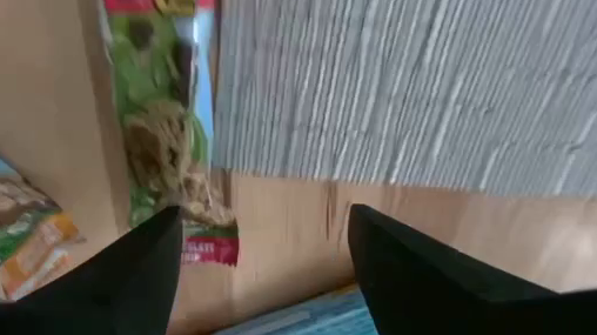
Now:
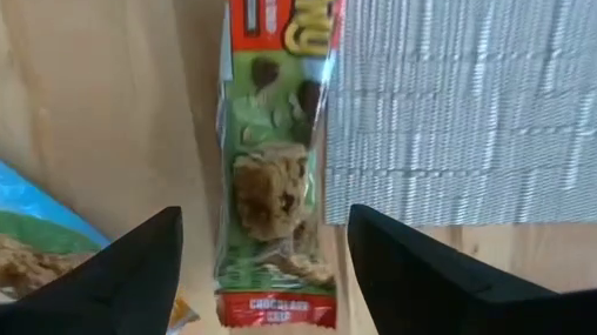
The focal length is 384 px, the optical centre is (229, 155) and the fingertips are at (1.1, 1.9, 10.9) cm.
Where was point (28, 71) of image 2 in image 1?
out of view
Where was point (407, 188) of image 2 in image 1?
[289, 141]
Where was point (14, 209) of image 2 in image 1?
out of view
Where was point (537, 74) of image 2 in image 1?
[417, 48]
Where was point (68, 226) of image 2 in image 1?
out of view
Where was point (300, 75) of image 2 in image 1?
[172, 36]
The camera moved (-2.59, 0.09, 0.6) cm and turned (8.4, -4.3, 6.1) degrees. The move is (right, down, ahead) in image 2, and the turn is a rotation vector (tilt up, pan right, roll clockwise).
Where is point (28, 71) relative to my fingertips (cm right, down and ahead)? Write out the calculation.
In image 1: out of view, so can't triangulate
Depth by eye ≈ 11.5 cm
Right of the camera = (x − centre x) × depth ÷ focal length = (28 − 229) × 11.5 ÷ 384 = -6.0 cm
Down from the camera = (y − centre y) × depth ÷ focal length = (71 − 155) × 11.5 ÷ 384 = -2.5 cm
From the fingertips = (right, down, depth) − fingertips = (-6.0, -2.5, 11.5) − (1.1, 1.9, 10.9) = (-7.1, -4.4, 0.6) cm
If I closed now, would that point be between the fingertips? no
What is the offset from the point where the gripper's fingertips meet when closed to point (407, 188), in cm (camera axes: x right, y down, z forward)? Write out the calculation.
In image 1: (289, 141)
Lens distortion: small
Corrected for the turn = (289, 141) rotated by (-8.4, 4.3, -6.1) degrees = (320, 190)
Parallax in x = 320 − 407 = -87 px
Pixels from centre = 320 − 229 = 91 px
Depth = (focal length × move right − pixels from centre × move ahead) ÷ parallax = (384 × (-2.59) − 91 × 0.6) ÷ (-87) = (-994.56 − 54.6) ÷ (-87) = -1049.16 ÷ (-87) = 12.1 cm
Right of the camera = (x − centre x) × depth ÷ focal length = (407 − 229) × 12.1 ÷ 384 = 5.6 cm
Down from the camera = (y − centre y) × depth ÷ focal length = (188 − 155) × 12.1 ÷ 384 = 1.0 cm
From the fingertips = (right, down, depth) − fingertips = (5.6, 1.0, 12.1) − (1.1, 1.9, 10.9) = (4.5, -0.9, 1.2) cm
If I closed now, would that point be between the fingertips? maybe
